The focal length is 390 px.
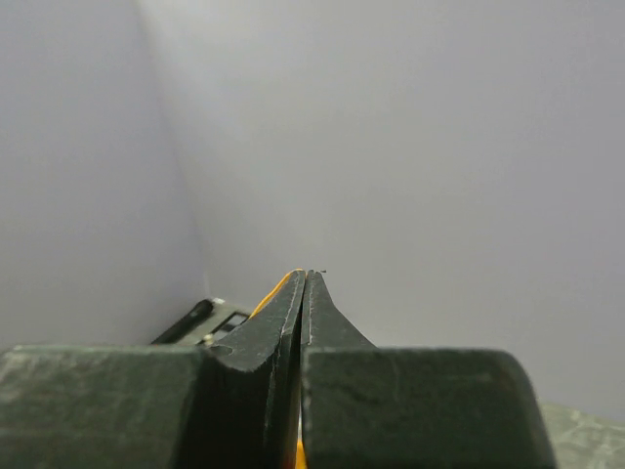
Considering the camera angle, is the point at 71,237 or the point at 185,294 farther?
the point at 185,294

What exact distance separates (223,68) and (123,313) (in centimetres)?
64.4

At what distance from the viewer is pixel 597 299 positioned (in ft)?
2.094

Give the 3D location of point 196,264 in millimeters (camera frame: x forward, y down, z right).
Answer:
(1158, 96, -371)

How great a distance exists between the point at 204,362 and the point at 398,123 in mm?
715

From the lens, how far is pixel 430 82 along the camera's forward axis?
64.6 cm

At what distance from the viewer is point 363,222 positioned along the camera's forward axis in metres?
0.817

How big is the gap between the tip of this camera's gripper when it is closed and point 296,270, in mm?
830

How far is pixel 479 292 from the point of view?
29.19 inches

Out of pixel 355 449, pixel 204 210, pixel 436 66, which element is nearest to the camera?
pixel 355 449

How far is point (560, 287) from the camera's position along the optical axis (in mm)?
662

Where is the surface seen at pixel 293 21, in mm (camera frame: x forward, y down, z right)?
(728, -404, -50)

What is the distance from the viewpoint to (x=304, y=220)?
900 mm

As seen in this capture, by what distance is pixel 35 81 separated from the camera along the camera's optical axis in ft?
2.415

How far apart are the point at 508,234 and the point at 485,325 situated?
0.204 m

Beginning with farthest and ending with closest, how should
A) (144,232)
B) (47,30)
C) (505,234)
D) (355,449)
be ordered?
(144,232) > (47,30) > (505,234) > (355,449)

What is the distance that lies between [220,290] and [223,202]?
0.997 feet

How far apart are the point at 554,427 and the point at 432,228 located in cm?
42.6

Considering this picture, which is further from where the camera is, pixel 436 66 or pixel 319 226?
pixel 319 226

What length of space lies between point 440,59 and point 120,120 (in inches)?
28.31

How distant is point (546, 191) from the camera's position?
24.33 inches

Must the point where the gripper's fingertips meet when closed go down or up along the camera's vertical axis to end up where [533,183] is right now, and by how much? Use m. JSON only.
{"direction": "up", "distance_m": 0.099}

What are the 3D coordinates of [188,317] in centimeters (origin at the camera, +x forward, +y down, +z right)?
(106.1, 23.5, -36.2)

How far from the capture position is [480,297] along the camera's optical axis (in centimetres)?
74.4

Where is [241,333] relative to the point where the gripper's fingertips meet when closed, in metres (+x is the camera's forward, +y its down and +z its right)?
(-0.062, 0.004, -0.012)

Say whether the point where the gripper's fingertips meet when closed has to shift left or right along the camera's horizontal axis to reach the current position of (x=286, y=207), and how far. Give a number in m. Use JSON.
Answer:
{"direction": "left", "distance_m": 0.073}
